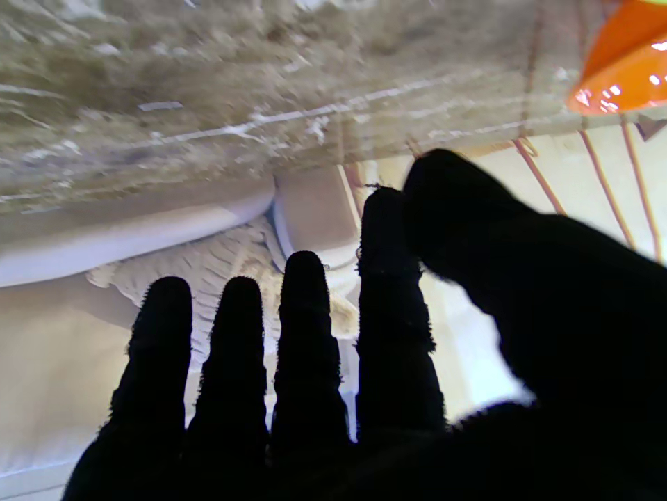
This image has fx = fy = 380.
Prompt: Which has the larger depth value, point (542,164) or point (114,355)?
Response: Of point (542,164) and point (114,355), the camera is farther from point (542,164).

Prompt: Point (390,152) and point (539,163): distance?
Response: Straight-line distance, point (390,152) to point (539,163): 8.6 in.

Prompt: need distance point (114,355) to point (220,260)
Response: The estimated distance from point (220,260) to point (114,355) is 6.0 in.

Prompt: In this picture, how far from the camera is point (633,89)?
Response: Point (633,89) appears at a camera distance of 9.0 in.

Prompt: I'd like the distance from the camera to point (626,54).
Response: From the look of it, point (626,54) is 7.2 in from the camera.

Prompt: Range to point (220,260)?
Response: Point (220,260) lies at roughly 17.0 in from the camera.

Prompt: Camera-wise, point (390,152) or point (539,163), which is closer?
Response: Comparing point (390,152) with point (539,163), the nearer to the camera is point (390,152).

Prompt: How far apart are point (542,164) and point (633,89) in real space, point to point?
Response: The Euclidean distance from point (542,164) to point (633,89) measures 12.4 in.

